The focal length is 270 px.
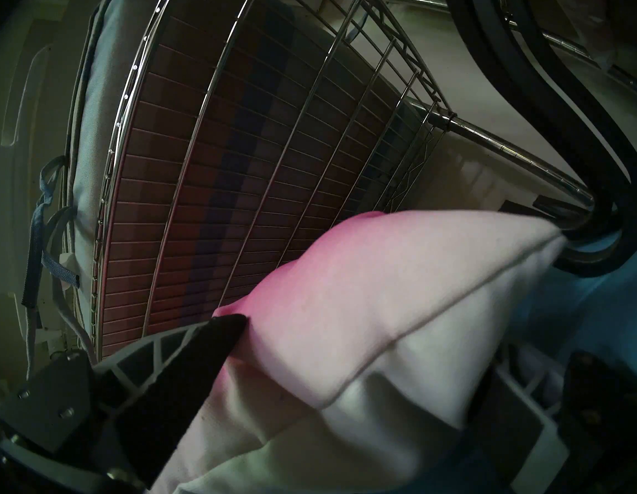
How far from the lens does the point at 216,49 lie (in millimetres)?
178

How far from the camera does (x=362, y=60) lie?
28.1cm

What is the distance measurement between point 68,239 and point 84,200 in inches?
3.43

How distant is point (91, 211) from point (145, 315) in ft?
0.403

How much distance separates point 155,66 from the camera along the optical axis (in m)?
0.157

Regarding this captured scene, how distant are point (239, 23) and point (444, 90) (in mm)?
530

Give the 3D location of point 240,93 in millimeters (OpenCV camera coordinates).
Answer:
(-65, -127, 214)

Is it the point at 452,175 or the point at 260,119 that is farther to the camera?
the point at 452,175

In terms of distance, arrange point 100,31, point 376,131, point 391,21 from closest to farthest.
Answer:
point 100,31 < point 391,21 < point 376,131

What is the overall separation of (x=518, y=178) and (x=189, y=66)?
1.799 feet

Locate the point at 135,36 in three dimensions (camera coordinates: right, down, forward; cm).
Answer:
(-12.9, -14.7, 15.5)

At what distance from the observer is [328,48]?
0.243m

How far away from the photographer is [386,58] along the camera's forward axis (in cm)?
28.8

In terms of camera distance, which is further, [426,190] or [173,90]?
[426,190]

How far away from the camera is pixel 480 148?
1.648 ft

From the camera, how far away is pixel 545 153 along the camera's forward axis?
431 mm

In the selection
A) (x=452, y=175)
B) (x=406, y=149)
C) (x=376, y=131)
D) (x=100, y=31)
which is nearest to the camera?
(x=100, y=31)

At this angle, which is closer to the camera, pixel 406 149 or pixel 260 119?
pixel 260 119

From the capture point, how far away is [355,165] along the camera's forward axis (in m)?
0.383

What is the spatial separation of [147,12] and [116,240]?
6.88 inches

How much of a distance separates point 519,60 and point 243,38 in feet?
0.614

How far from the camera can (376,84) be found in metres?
0.315

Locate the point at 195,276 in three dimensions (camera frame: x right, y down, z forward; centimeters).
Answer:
(-14.0, 3.3, 30.1)
